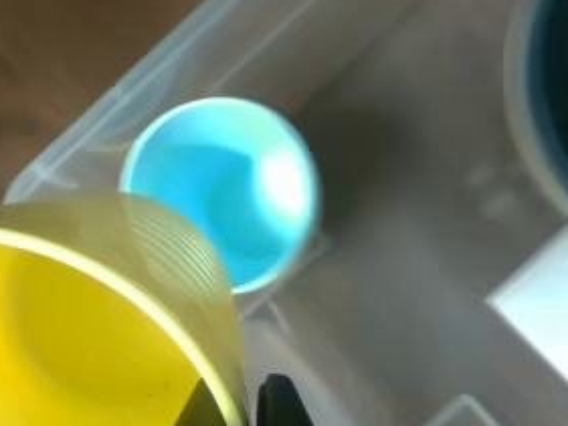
The spot at (484, 188) appears at a camera distance of 0.348 m.
The spot at (457, 85) has a depth from the camera of 0.354 m.
Of the two, the spot at (205, 410) and the spot at (500, 91), the farther is the spot at (500, 91).
Relative to the camera, the spot at (243, 112) sits at a depth of 0.260 m.
The camera sees the spot at (465, 352) at a depth of 0.342 m.
